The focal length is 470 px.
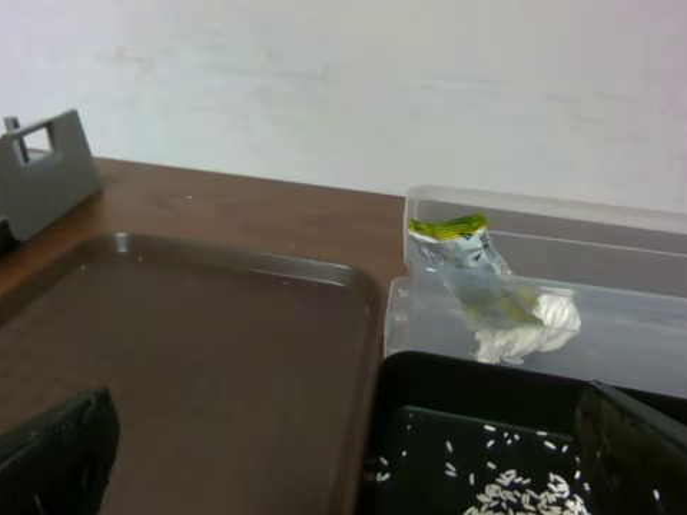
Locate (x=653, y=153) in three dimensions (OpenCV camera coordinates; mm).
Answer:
(364, -122, 546)

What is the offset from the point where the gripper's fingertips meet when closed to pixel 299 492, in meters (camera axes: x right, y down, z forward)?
(-0.023, 0.096, 0.162)

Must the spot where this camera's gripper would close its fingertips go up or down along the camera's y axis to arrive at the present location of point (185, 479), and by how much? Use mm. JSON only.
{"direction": "down", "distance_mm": 90}

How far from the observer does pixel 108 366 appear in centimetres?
32.6

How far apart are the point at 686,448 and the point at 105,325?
14.99 inches

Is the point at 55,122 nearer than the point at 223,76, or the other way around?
the point at 55,122

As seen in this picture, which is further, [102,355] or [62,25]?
[62,25]

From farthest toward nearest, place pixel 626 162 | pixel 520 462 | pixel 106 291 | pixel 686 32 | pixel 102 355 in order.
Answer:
1. pixel 626 162
2. pixel 686 32
3. pixel 106 291
4. pixel 102 355
5. pixel 520 462

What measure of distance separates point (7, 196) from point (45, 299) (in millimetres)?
127

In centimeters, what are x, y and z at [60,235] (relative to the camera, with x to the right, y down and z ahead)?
(-29.7, -2.3, 48.0)

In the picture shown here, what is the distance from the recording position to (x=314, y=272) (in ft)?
1.425

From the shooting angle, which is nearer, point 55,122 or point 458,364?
point 458,364

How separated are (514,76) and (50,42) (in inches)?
23.43

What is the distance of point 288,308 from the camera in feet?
1.303

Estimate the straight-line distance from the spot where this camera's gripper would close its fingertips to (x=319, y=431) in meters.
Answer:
0.211

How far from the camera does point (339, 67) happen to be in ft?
1.833

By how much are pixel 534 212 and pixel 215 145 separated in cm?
43.7

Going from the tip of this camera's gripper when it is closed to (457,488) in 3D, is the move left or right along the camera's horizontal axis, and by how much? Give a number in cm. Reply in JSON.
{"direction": "right", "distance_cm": 6.6}

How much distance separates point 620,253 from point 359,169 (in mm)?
334

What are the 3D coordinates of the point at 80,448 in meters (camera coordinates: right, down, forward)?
(-0.048, 0.035, 0.084)

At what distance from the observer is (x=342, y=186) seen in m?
0.633

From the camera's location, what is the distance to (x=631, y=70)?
1.667ft

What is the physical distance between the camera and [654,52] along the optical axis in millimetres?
496

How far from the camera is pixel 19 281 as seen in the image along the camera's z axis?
0.409 meters

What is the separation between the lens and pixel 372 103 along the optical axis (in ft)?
1.879

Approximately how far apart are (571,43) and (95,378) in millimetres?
560

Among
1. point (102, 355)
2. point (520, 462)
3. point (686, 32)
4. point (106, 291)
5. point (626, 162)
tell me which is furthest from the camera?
point (626, 162)
